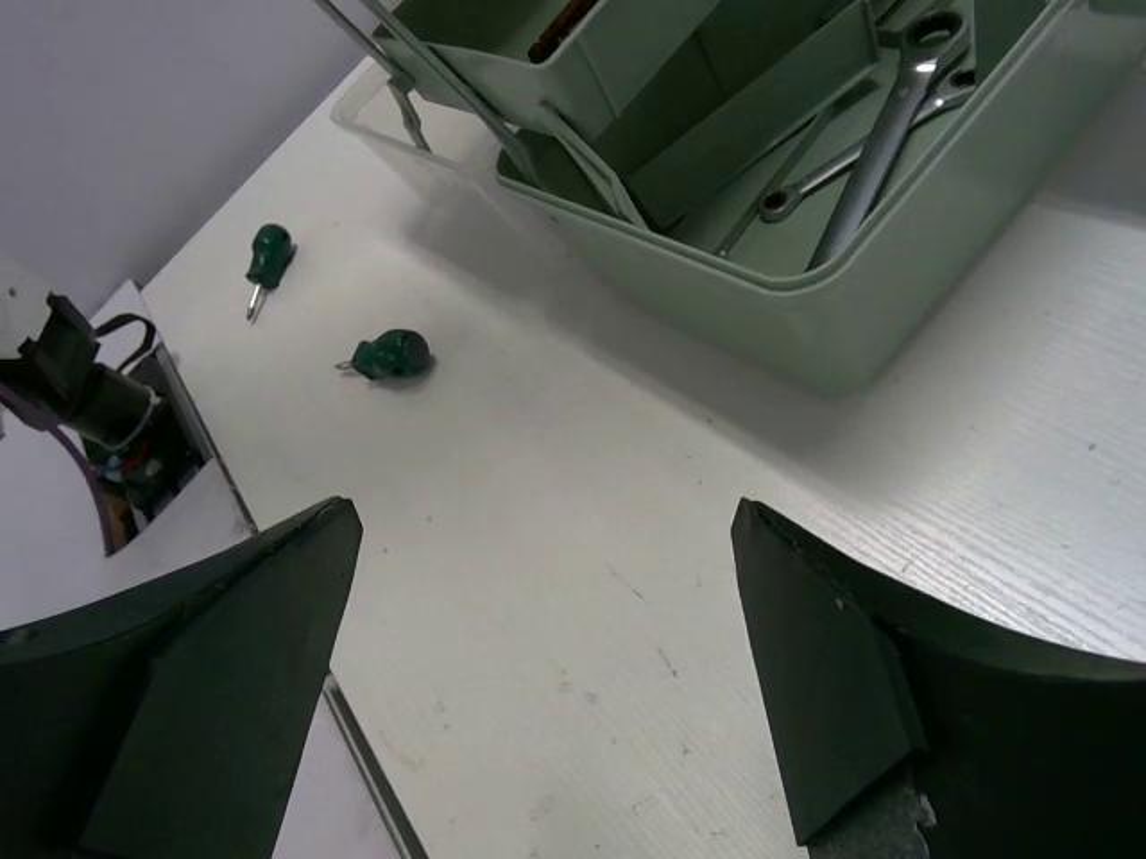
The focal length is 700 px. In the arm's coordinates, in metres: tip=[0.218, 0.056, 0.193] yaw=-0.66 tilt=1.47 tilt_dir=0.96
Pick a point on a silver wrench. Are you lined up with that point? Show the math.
Silver wrench: pixel (937, 36)
Going straight down, the gripper lands at: (763, 696)
Offset right in the picture ≈ 0.157 m
Offset up in the picture ≈ 0.351 m
Picture right, in the arm's axes = (cos(yaw), sin(yaw)) = (cos(-0.66), sin(-0.66)) = (0.790, -0.613)
Picture up, in the arm's axes = (-sin(yaw), cos(yaw)) = (0.613, 0.790)
Move = offset right × picture right + offset up × picture up = 0.157 × (0.790, -0.613) + 0.351 × (0.613, 0.790) = (0.339, 0.181) m
Goal = tip + move = (0.218, 0.056) + (0.339, 0.181) = (0.557, 0.237) m
Distance to move = √(0.339² + 0.181²) = 0.384 m
Lined up (within 0.02 m)? 0.384 ≥ 0.02, so no
